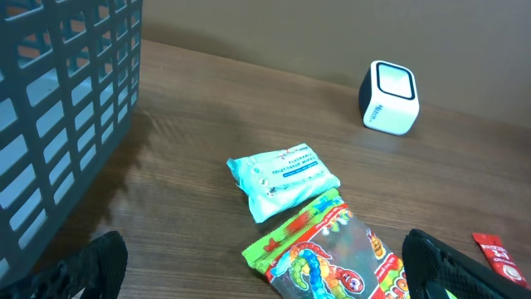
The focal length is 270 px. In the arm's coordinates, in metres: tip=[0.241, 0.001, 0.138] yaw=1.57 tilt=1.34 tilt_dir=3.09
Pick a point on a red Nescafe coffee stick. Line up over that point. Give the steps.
Red Nescafe coffee stick: pixel (489, 242)
Going straight down, the gripper lands: below the image
Offset right in the image ≈ 0.321 m
Offset up in the image ≈ 0.133 m
Image right, in the arm's axes = (cos(yaw), sin(yaw)) = (cos(1.57), sin(1.57)) = (0.001, 1.000)
Image up, in the arm's axes = (-sin(yaw), cos(yaw)) = (-1.000, 0.001)
Move = offset right · image right + offset up · image up = 0.321 · (0.001, 1.000) + 0.133 · (-1.000, 0.001) = (-0.133, 0.321) m
New position = tip + move = (0.241, 0.001) + (-0.133, 0.321) = (0.108, 0.322) m
Distance to move = √((-0.133)² + 0.321²) = 0.347 m
Lined up to begin with (within 0.02 m)? 0.347 ≥ 0.02, so no
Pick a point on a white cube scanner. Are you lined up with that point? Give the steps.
White cube scanner: pixel (387, 96)
Going straight down, the gripper lands: below the image
Offset right in the image ≈ 0.232 m
Offset up in the image ≈ 0.363 m
Image right, in the arm's axes = (cos(yaw), sin(yaw)) = (cos(1.57), sin(1.57)) = (0.001, 1.000)
Image up, in the arm's axes = (-sin(yaw), cos(yaw)) = (-1.000, 0.001)
Move = offset right · image right + offset up · image up = 0.232 · (0.001, 1.000) + 0.363 · (-1.000, 0.001) = (-0.363, 0.232) m
New position = tip + move = (0.241, 0.001) + (-0.363, 0.232) = (-0.122, 0.233) m
Distance to move = √((-0.363)² + 0.232²) = 0.431 m
Lined up (within 0.02 m)? 0.431 ≥ 0.02, so no
